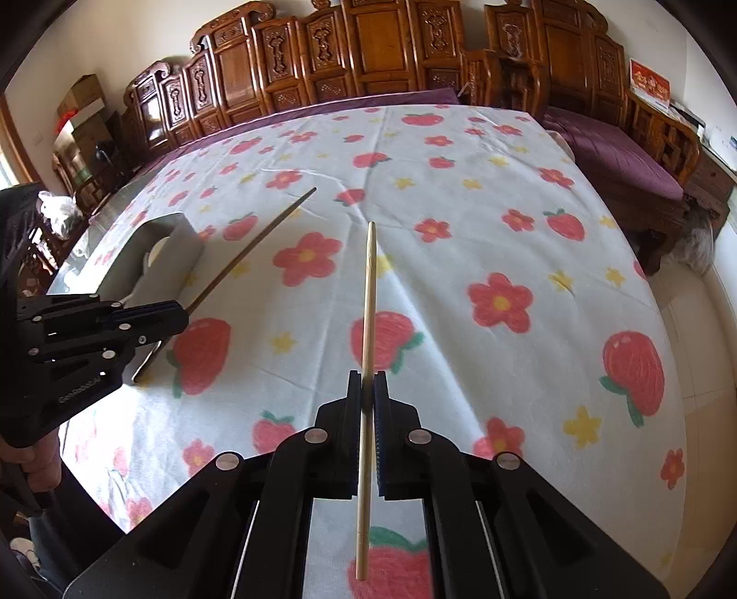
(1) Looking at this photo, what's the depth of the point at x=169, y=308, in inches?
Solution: About 5.9 in.
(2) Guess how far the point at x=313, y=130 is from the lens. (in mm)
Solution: About 478 mm.
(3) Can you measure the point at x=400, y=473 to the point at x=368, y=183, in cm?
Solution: About 32.4 cm.
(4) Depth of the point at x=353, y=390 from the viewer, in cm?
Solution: About 10.7 cm.
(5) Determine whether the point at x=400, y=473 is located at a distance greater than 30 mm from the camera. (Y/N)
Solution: Y.
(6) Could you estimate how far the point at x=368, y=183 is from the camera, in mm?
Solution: About 324 mm.
